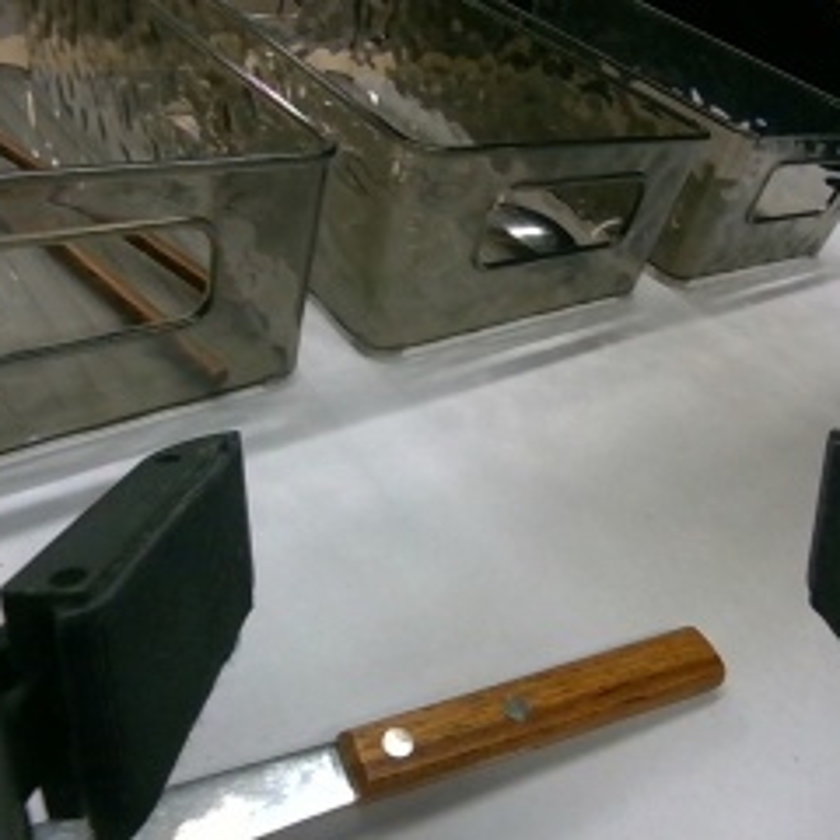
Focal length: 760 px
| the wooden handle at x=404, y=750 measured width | 1.4 cm |
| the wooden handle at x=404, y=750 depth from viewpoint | 14.6 cm |
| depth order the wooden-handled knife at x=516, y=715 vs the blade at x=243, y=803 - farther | the wooden-handled knife |
